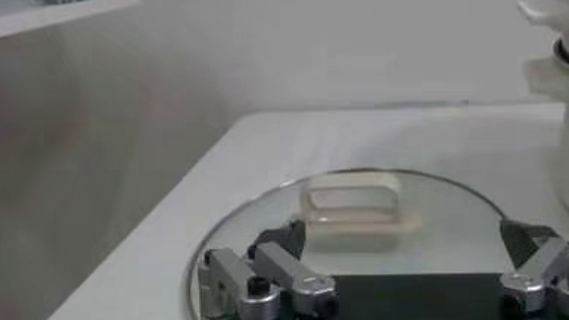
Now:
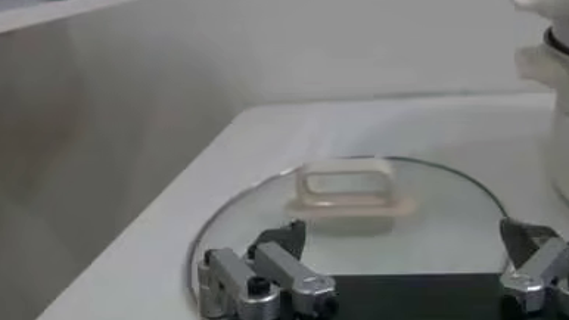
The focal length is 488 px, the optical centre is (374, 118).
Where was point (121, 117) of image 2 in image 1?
[115, 123]
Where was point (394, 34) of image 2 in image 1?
[396, 43]
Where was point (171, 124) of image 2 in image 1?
[167, 131]
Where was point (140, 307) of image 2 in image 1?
out of view
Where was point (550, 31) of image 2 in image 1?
[560, 44]
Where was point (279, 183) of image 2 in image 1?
[280, 196]
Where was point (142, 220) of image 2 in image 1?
[138, 233]
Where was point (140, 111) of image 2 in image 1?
[135, 117]
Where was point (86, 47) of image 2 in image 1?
[80, 52]
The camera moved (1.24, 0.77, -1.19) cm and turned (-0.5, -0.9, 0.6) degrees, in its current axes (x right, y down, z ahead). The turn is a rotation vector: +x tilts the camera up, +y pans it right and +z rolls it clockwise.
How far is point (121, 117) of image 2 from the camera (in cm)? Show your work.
In image 1: (115, 123)
Lens distortion: small
Corrected for the turn = (115, 123) rotated by (0.5, 0.9, -0.6) degrees = (125, 121)
Parallax in x = 125 - 121 = 4 px, too small to triangulate
Depth by eye: about 84.8 cm
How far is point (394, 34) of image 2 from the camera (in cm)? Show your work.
In image 1: (396, 43)
Lens distortion: small
Corrected for the turn = (396, 43) rotated by (0.5, 0.9, -0.6) degrees = (403, 38)
Parallax in x = 403 - 394 = 9 px, too small to triangulate
Depth by eye: about 75.3 cm
